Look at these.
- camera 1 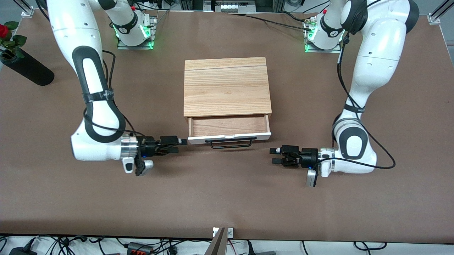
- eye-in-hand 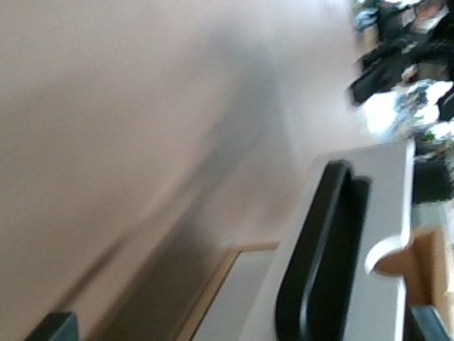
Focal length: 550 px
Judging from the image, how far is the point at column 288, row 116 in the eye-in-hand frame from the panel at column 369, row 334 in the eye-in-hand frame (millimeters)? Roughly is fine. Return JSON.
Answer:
{"answer_mm": 580}
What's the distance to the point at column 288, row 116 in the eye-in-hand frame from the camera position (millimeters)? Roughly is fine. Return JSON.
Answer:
{"answer_mm": 814}
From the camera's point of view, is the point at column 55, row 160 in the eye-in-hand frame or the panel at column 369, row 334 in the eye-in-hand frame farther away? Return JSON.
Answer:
{"answer": "point at column 55, row 160 in the eye-in-hand frame"}
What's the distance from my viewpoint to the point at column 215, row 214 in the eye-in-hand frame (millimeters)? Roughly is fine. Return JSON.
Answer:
{"answer_mm": 548}
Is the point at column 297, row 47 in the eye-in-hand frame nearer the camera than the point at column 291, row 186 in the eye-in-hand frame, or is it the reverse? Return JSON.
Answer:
{"answer": "point at column 291, row 186 in the eye-in-hand frame"}
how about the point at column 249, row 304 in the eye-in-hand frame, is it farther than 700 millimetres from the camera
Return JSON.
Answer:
{"answer": false}
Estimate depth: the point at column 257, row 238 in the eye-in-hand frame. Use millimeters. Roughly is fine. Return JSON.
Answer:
{"answer_mm": 637}
